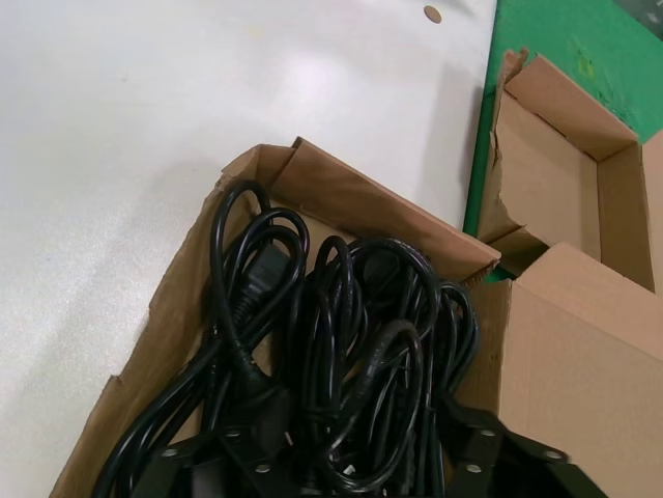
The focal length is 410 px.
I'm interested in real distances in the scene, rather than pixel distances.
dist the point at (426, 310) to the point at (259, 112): 20 cm
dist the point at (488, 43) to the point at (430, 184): 28 cm
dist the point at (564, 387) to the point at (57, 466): 31 cm
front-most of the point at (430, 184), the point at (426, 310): the point at (426, 310)
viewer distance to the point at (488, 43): 52 cm
